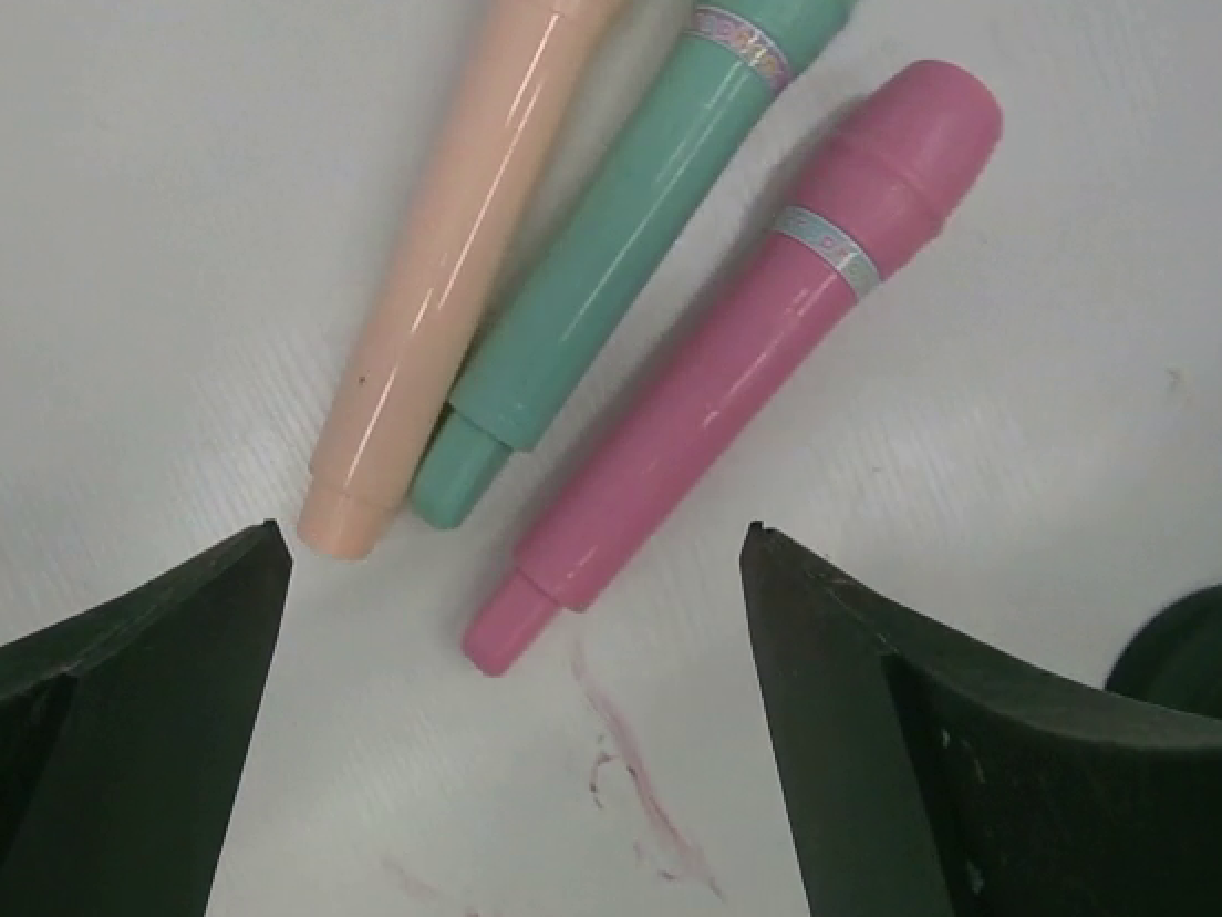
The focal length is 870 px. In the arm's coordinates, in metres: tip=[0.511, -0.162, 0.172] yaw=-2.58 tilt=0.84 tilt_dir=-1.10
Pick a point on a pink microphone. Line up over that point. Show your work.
Pink microphone: pixel (886, 180)
Where the gripper would land: (494, 484)
Gap right in the image ≈ 0.115 m
Gap up in the image ≈ 0.088 m
Image right, in the arm's axes = (cos(yaw), sin(yaw)) = (cos(-2.58), sin(-2.58)) = (-0.846, -0.533)
Image up, in the arm's axes = (-sin(yaw), cos(yaw)) = (0.533, -0.846)
Move = gap right × image right + gap up × image up = 0.115 × (-0.846, -0.533) + 0.088 × (0.533, -0.846) = (-0.050, -0.136) m
Goal = tip + move = (0.511, -0.162) + (-0.050, -0.136) = (0.461, -0.298) m
Distance to move = √((-0.050)² + (-0.136)²) = 0.145 m
Lined up before the move (within 0.02 m)? 0.145 ≥ 0.02, so no
